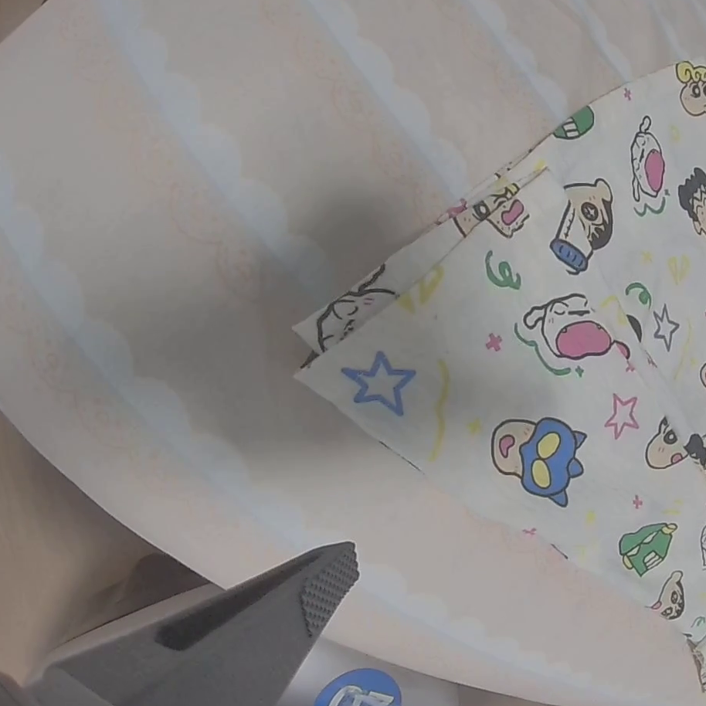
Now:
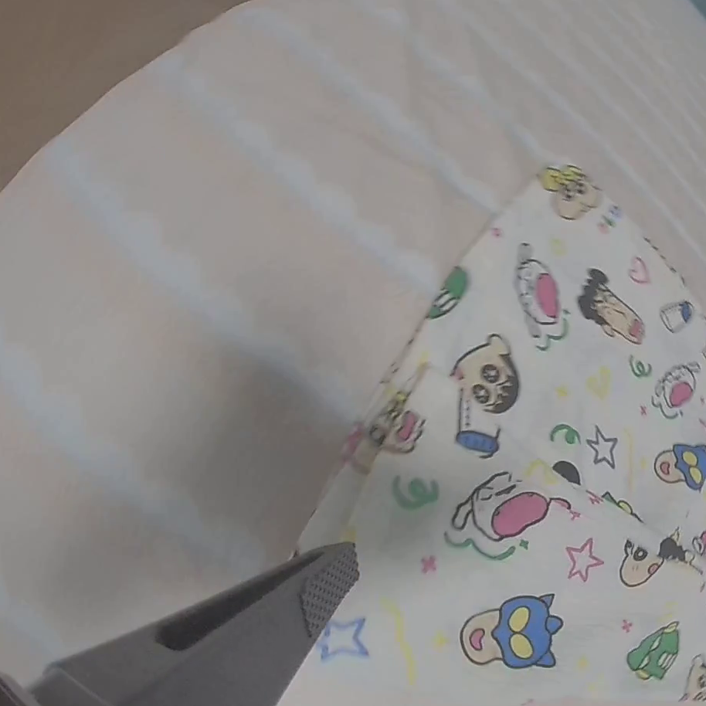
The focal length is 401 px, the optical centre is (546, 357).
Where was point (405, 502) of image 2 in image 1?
[491, 276]
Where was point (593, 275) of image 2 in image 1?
[697, 173]
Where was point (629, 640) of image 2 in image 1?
[633, 519]
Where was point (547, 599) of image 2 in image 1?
[579, 437]
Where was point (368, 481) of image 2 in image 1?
[465, 243]
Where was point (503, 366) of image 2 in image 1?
[602, 210]
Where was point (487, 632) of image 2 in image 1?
[516, 443]
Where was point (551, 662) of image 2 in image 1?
[563, 502]
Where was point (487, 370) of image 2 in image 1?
[587, 207]
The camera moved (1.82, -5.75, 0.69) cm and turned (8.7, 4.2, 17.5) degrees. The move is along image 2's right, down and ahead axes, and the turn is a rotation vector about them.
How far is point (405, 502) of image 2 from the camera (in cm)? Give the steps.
Same point in image 1: (491, 276)
Lens distortion: too large to triangulate
Estimated depth ≈ 15.4 cm
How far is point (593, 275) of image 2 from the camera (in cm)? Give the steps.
Same point in image 1: (697, 173)
Lens distortion: too large to triangulate
Estimated depth ≈ 28.4 cm
